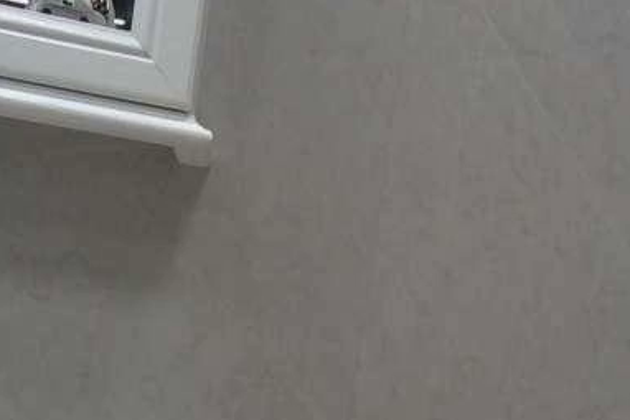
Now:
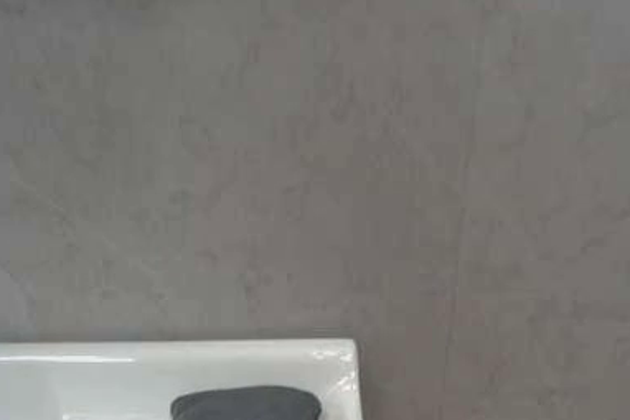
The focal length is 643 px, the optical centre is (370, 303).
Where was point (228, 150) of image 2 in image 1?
[173, 402]
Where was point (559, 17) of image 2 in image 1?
[413, 330]
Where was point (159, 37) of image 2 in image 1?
[138, 322]
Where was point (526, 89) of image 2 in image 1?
[391, 375]
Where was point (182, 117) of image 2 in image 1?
[143, 377]
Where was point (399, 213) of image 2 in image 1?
out of view
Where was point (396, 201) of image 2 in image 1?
out of view
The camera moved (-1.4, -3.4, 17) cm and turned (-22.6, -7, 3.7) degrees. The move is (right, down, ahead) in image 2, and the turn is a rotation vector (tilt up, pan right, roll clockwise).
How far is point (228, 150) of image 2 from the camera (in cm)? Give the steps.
In image 1: (173, 402)
Lens distortion: small
With the camera's turn undone = (173, 402) rotated by (22.6, 7, -3.7) degrees = (253, 155)
Parallax in x = 253 - 228 = 25 px
Pixels from centre = 253 - 370 = -117 px
Depth = (focal length * move right - pixels from centre * move ahead) / parallax = (643 * (-1.4) - (-117) * 17) / 25 = (-900.2 - (-1989)) / 25 = 1088.8 / 25 = 43.6 cm
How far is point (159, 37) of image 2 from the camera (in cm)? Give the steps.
In image 1: (138, 322)
Lens distortion: small
With the camera's turn undone = (138, 322) rotated by (22.6, 7, -3.7) degrees = (206, 75)
Parallax in x = 206 - 159 = 47 px
Pixels from centre = 206 - 370 = -164 px
Depth = (focal length * move right - pixels from centre * move ahead) / parallax = (643 * (-1.4) - (-164) * 17) / 47 = (-900.2 - (-2788)) / 47 = 1887.8 / 47 = 40.2 cm
